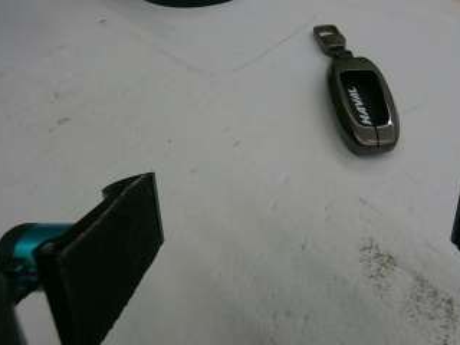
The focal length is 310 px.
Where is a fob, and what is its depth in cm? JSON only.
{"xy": [361, 95], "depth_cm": 20.5}
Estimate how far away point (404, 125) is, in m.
0.206
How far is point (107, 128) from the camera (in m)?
0.211
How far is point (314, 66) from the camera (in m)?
0.249
